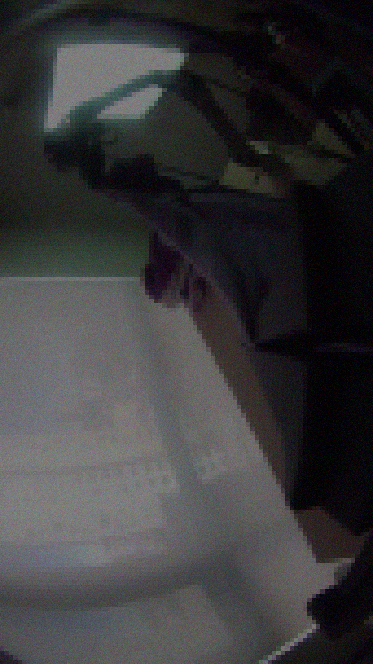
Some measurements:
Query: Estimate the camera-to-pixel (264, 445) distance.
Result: 657 mm
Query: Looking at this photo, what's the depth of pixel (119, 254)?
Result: 1435 mm
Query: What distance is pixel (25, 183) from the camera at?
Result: 1170 mm
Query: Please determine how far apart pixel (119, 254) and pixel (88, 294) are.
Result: 488 mm
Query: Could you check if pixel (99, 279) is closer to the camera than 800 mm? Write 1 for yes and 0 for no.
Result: 0
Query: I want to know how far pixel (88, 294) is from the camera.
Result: 1097 mm
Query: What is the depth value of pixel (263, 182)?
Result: 581 mm
